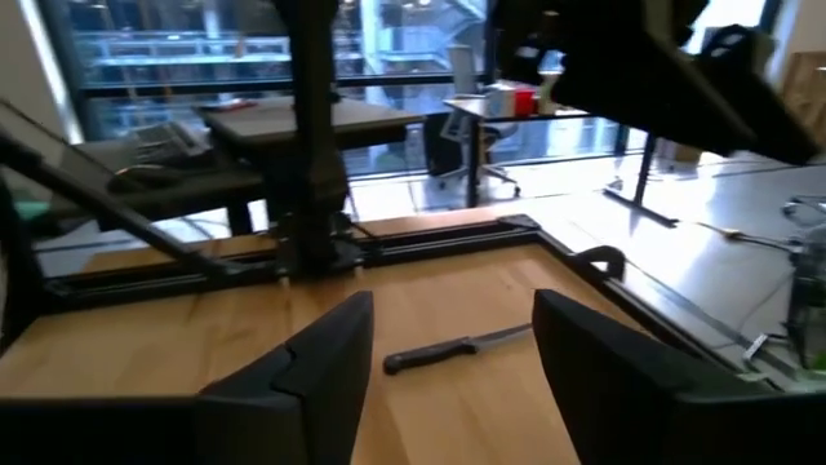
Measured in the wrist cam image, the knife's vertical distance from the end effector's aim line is 22.5 cm down.
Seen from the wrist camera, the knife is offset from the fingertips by 0.5 cm to the left.
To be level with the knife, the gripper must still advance 27.5 cm.
